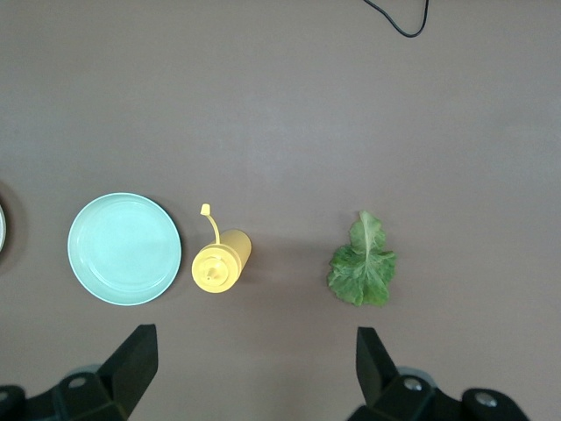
camera-to-pixel (395, 96) distance - 580 millimetres
pixel (204, 138) ↔ pixel (74, 338) distance - 446 millimetres
shallower of pixel (14, 296) and pixel (414, 403) - pixel (414, 403)
depth to pixel (204, 138) - 591 millimetres
lens-to-pixel (160, 132) distance - 591 millimetres
pixel (74, 338) camera distance - 627 millimetres
